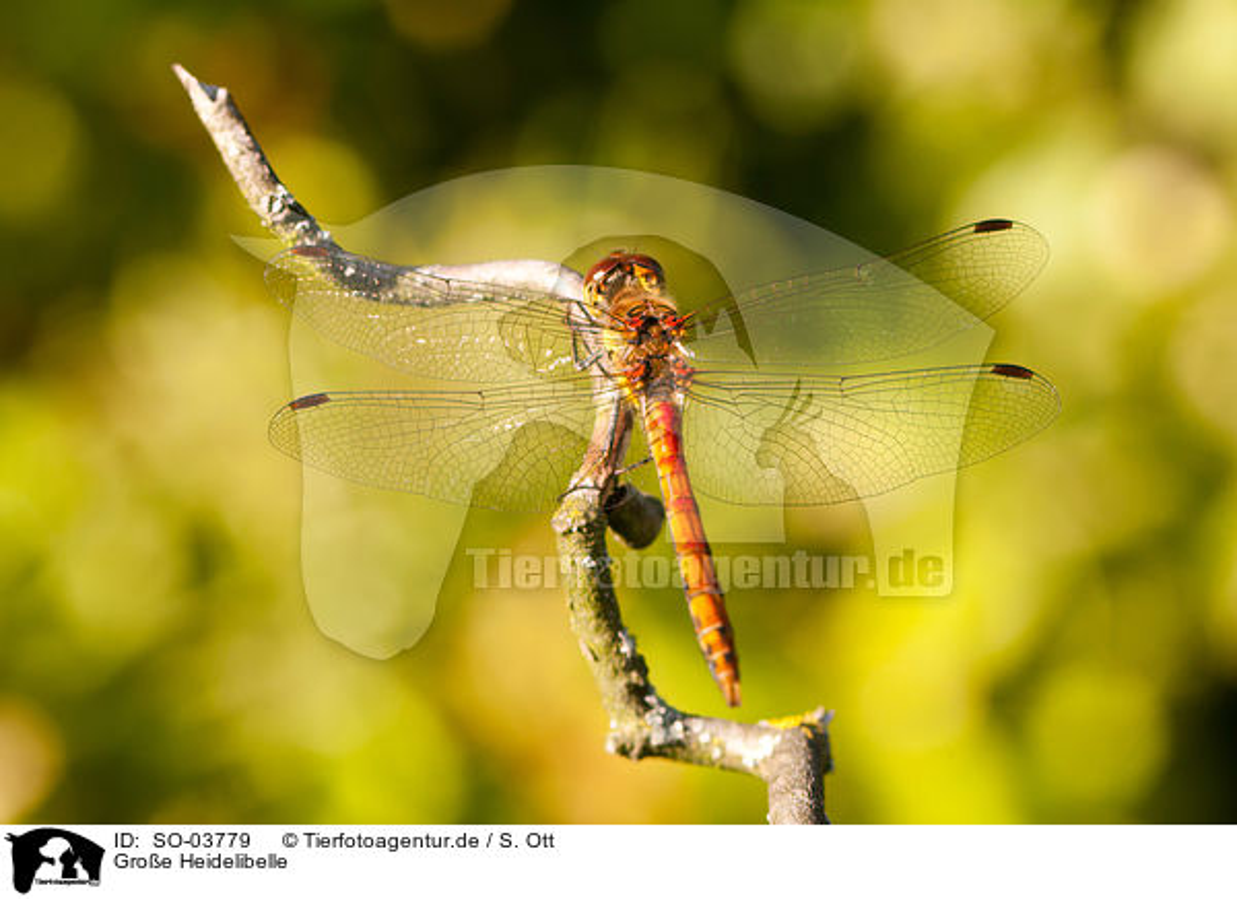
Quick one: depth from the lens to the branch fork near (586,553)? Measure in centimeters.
I'd say 7.6 cm.
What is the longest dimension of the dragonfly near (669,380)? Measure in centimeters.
6.1 cm, roughly.
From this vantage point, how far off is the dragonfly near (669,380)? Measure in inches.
It's roughly 3.7 in from the lens.
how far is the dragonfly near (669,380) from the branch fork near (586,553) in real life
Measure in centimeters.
About 2.3 cm apart.
